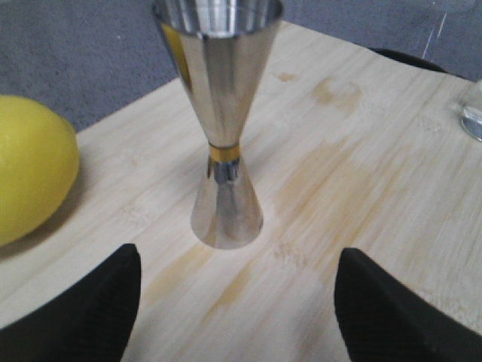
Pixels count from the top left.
- the jigger at (218, 114) fingertip range: 6.1 cm
